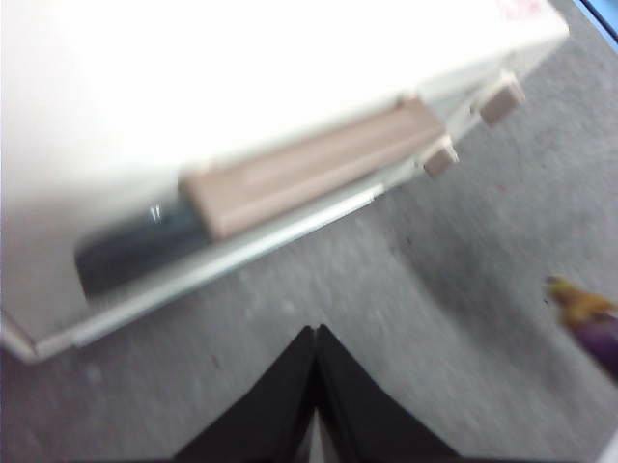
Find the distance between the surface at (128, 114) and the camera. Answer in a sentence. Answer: That's 152 mm.
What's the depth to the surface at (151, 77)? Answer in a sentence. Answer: The camera is 161 mm from the surface at (151, 77).
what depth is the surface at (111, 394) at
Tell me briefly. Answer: 297 mm or so.
